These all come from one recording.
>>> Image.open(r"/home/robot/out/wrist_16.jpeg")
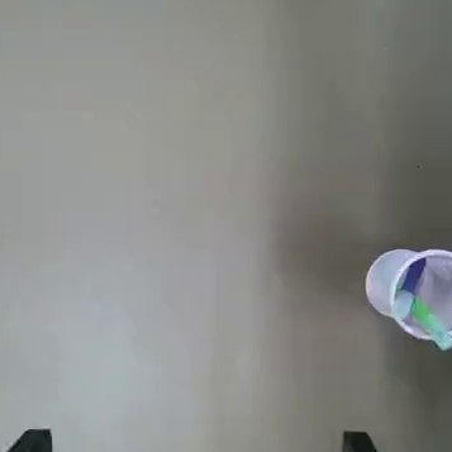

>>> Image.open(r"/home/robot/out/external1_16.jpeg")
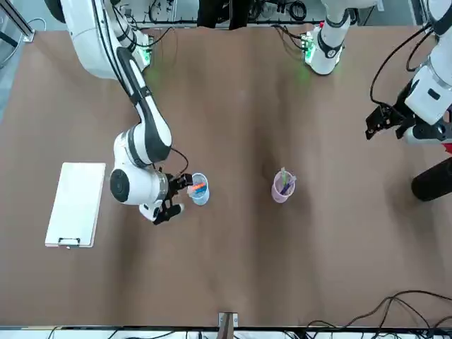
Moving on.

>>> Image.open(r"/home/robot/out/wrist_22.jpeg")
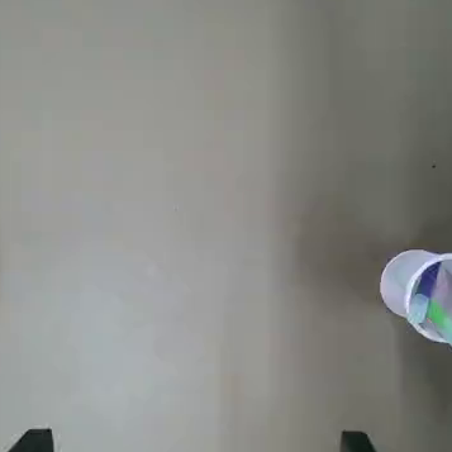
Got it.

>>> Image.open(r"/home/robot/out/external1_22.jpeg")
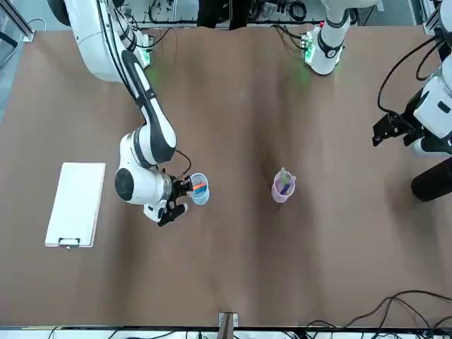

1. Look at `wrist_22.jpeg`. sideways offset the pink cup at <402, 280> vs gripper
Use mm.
right: 185mm
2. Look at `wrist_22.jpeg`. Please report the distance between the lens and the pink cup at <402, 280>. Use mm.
512mm
